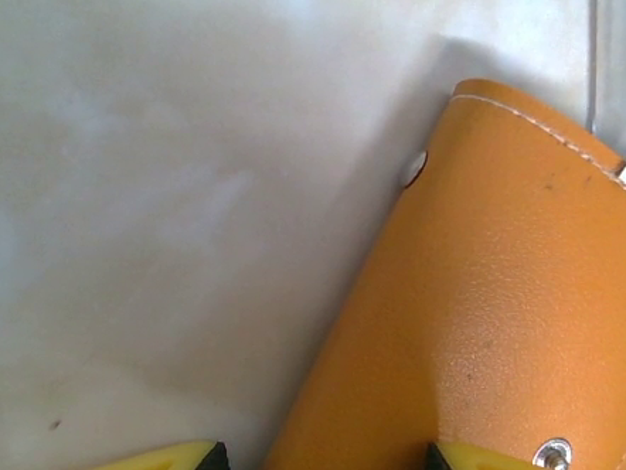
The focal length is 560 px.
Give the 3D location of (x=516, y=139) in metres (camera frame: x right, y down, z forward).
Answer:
(0.030, -0.014, 0.084)

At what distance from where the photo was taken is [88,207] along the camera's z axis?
7.4cm

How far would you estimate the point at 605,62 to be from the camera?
0.358 feet

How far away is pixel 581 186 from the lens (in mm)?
88

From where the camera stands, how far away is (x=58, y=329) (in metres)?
0.075

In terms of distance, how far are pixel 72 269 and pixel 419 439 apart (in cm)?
5.9

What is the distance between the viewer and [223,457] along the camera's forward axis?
8.8 cm

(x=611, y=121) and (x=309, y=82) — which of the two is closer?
(x=309, y=82)

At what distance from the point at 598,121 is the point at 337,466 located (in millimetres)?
84

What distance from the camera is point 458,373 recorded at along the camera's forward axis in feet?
0.288

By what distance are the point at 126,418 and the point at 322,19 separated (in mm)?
66

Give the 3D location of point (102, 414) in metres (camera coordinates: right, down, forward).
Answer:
(-0.031, 0.026, 0.081)

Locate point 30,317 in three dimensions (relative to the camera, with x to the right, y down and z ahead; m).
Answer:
(-0.037, 0.011, 0.073)

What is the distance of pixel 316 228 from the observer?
0.089m

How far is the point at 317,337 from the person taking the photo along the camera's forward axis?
9.4 cm

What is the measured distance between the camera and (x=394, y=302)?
0.273ft

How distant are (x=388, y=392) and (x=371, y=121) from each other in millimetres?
43

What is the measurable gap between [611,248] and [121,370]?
3.17 inches

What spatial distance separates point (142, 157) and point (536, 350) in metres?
0.069

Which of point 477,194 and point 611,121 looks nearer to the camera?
point 477,194
